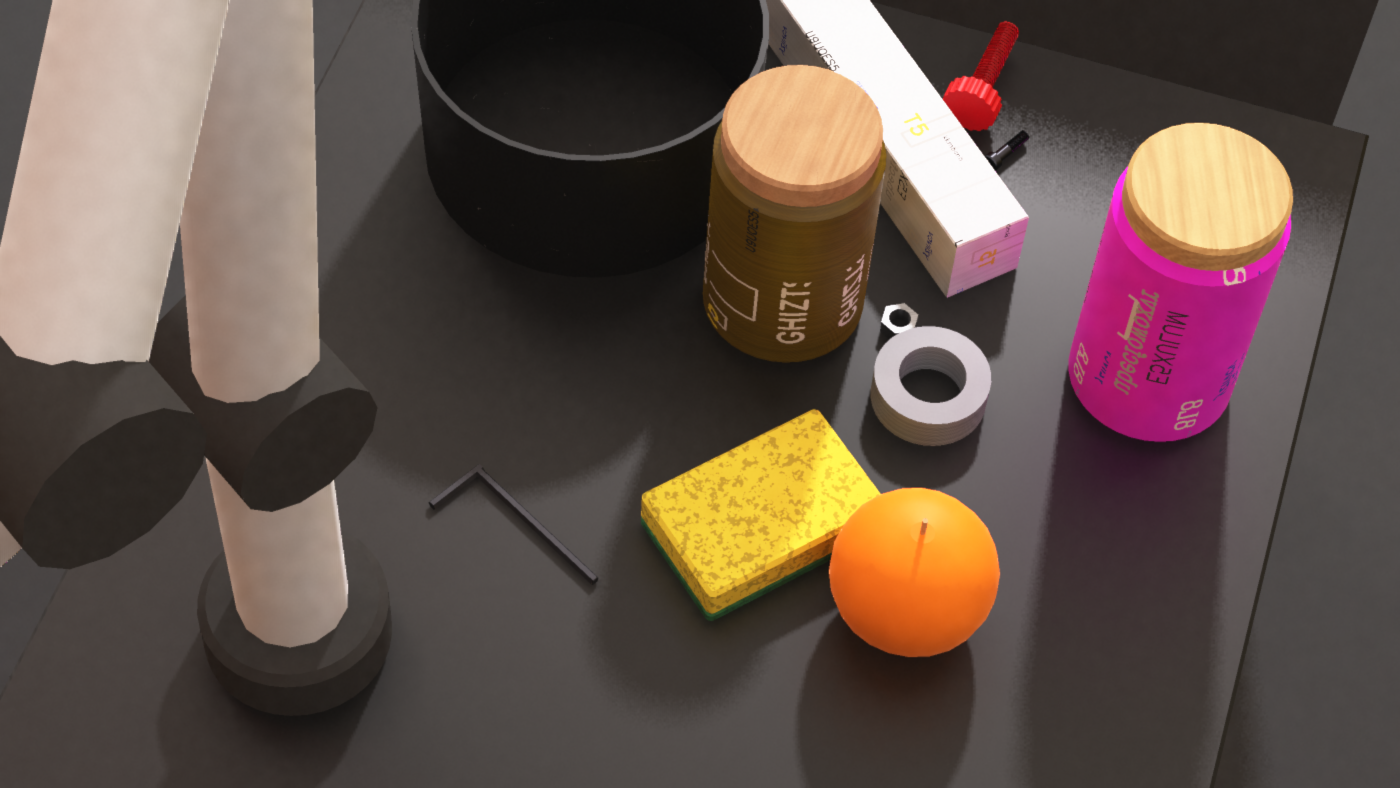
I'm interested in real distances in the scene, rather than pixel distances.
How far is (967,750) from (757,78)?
31.3 centimetres

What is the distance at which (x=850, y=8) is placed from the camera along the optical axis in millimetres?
1384

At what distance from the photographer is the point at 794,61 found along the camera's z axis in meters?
1.400

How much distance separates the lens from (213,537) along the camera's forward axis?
125.0 cm

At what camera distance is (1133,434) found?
50.81 inches

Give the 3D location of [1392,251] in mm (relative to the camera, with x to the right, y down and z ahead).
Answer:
(593, -122, 2354)

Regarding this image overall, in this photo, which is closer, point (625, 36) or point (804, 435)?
point (804, 435)

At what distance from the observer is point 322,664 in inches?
46.35

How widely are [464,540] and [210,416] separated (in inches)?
9.57

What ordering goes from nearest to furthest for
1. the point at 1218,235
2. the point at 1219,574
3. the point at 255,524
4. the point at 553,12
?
the point at 255,524 → the point at 1218,235 → the point at 1219,574 → the point at 553,12

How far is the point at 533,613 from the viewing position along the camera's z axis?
1235 mm

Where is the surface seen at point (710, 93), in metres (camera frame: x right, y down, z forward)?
(0.005, -0.153, 1.400)

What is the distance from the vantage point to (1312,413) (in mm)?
2259

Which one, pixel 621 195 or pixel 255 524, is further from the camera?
pixel 621 195

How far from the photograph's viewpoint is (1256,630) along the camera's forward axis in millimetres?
2145

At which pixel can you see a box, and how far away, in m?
(920,141), 1.339 m

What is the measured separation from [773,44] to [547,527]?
1.010ft

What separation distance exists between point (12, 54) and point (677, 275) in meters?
1.245

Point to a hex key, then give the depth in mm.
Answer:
(519, 512), 1259 mm
